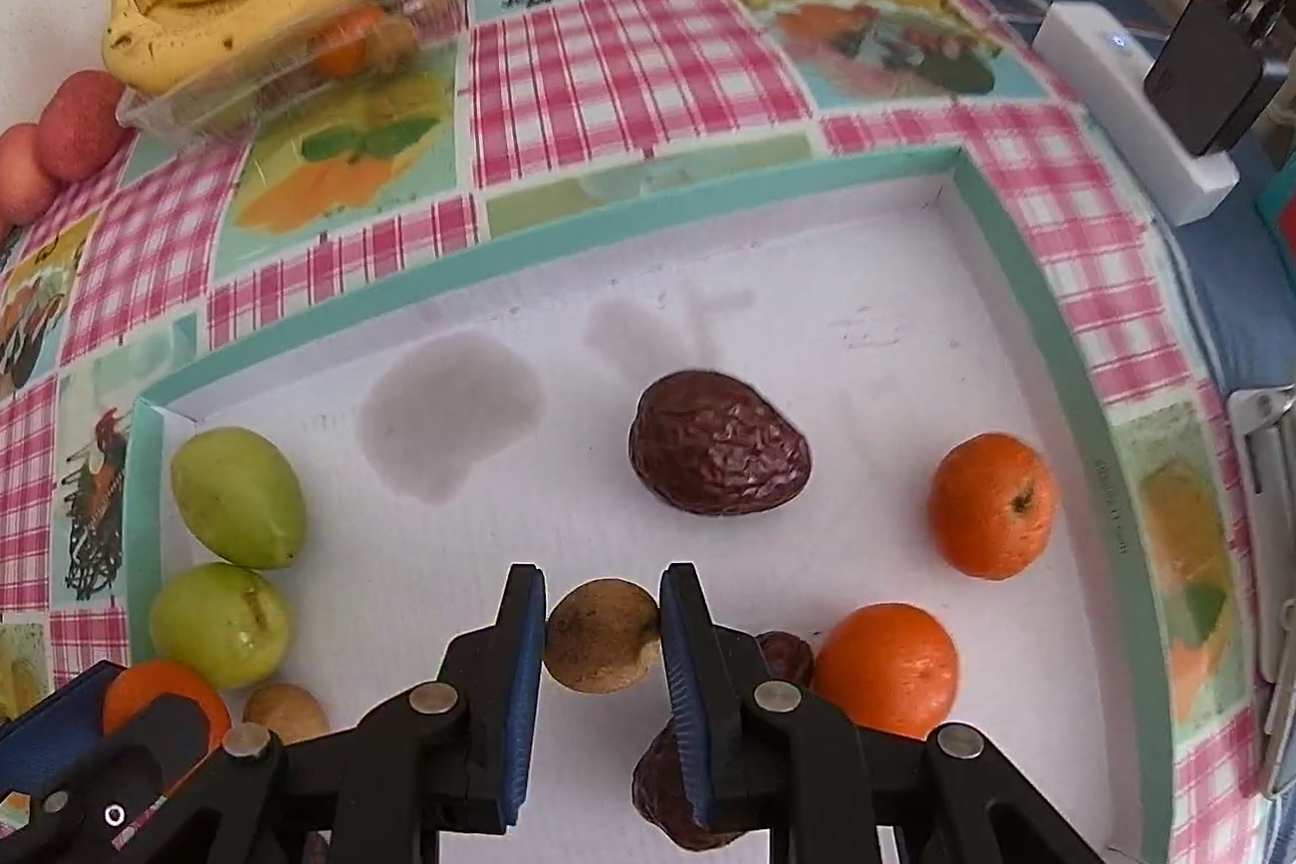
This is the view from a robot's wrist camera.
which direction does the tan round fruit located at [600, 647] need to be dragged to reach the white tray located at [866, 305], right or left?
A. right
B. left
Answer: A. right
i want the tan round fruit located at [600, 647] where the brown fruit located at [710, 448] is. how far left/right, up/down and forward/back in camera terms?
A. 26 millimetres left, 39 millimetres down and 21 millimetres forward
B. 26 millimetres right, 39 millimetres down and 21 millimetres forward
C. 26 millimetres right, 39 millimetres up and 21 millimetres forward
D. 26 millimetres left, 39 millimetres up and 21 millimetres forward
Answer: C. 26 millimetres right, 39 millimetres up and 21 millimetres forward
Is a gripper opening of 100 millimetres too small to fit around the brown fruit located at [710, 448]?
A. No
B. Yes
Answer: A. No
As seen in the frame, should the tan round fruit located at [600, 647] be carried up or down to reach the white tray located at [866, 305]?
A. down
B. up
Answer: B. up
